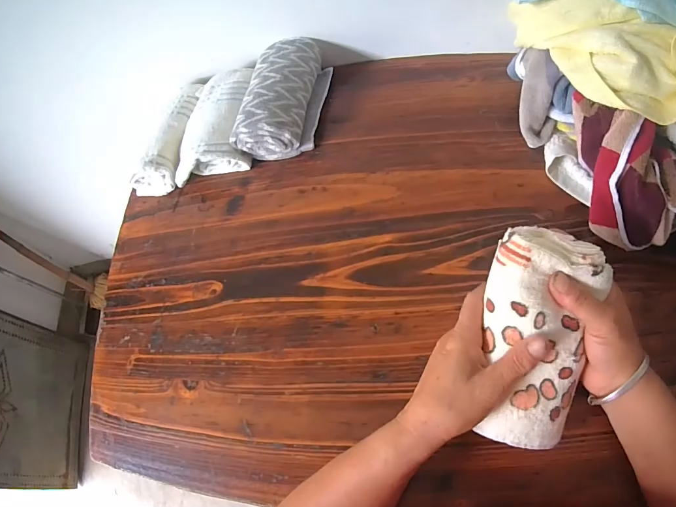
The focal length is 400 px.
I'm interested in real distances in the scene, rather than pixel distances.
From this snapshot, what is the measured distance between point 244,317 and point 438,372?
0.827ft

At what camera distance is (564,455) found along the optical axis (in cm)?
28.8

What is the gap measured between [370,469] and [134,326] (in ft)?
1.315

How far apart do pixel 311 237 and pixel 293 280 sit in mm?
54

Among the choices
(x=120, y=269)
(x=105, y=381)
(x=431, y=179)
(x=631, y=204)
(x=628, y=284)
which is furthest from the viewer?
(x=120, y=269)

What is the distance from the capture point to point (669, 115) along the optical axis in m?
0.276

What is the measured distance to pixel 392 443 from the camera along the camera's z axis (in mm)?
280

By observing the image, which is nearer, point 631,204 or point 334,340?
point 631,204

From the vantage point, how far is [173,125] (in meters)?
0.562

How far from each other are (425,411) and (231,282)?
29.5cm

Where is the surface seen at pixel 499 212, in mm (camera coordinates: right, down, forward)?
(172, -47, 411)

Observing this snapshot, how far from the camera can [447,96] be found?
1.627 feet

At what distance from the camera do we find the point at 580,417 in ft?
1.003

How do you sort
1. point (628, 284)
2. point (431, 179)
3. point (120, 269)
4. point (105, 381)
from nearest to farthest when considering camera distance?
point (628, 284) → point (431, 179) → point (105, 381) → point (120, 269)

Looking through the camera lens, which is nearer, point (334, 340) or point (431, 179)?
point (334, 340)

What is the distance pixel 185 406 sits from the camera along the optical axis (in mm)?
440

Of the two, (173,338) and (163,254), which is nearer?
(173,338)

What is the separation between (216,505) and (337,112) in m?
1.287

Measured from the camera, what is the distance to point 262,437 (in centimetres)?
39.7

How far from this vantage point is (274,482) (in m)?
0.373

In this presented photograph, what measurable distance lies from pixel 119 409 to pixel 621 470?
2.025 feet

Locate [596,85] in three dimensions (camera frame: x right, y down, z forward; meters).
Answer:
(0.228, -0.170, 0.298)

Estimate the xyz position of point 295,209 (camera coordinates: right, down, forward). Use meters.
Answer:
(-0.053, -0.055, 0.494)
